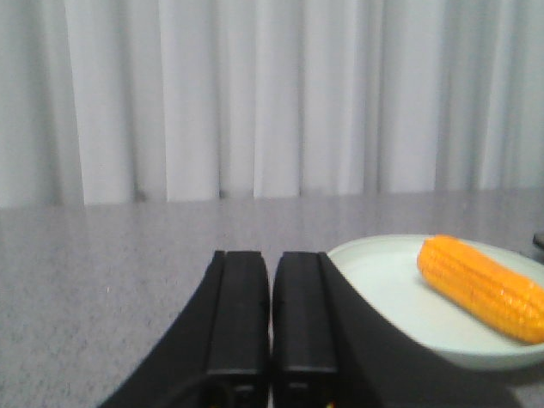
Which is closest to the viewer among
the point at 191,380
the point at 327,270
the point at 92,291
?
the point at 191,380

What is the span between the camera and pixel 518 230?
21.39 inches

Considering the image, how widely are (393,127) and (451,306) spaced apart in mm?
428

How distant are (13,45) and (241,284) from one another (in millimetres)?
701

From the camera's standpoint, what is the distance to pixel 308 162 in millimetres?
723

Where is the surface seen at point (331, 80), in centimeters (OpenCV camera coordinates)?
(9.7, -20.2, 68.0)

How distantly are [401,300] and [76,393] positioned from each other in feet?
0.828

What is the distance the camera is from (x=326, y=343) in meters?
0.083

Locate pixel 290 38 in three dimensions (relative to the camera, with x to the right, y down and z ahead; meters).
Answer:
(0.030, -0.265, 0.664)

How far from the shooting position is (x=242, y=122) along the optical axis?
2.278ft

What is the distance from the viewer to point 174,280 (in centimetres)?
41.8

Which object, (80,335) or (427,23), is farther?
(427,23)

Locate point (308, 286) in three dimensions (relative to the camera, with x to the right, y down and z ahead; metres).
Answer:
(0.008, 0.019, 0.100)

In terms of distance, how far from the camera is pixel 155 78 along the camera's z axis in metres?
0.663

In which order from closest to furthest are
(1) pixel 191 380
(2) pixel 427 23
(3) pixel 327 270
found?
1. (1) pixel 191 380
2. (3) pixel 327 270
3. (2) pixel 427 23

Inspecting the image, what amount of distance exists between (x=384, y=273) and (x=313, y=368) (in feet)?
1.148

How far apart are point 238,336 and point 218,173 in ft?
2.129

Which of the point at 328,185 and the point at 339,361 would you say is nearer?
the point at 339,361

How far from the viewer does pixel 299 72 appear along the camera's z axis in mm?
683

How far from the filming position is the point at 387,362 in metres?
0.069

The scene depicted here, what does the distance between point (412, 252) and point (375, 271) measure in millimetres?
52

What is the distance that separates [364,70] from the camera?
2.260 feet

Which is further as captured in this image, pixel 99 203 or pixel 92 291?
pixel 99 203
